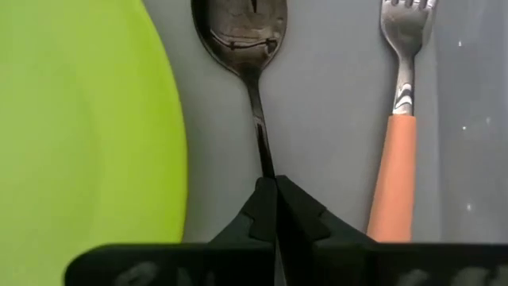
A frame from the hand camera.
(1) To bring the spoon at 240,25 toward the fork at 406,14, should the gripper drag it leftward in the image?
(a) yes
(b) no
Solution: b
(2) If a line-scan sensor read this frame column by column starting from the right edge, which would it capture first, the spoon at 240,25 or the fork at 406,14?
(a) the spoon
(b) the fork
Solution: b
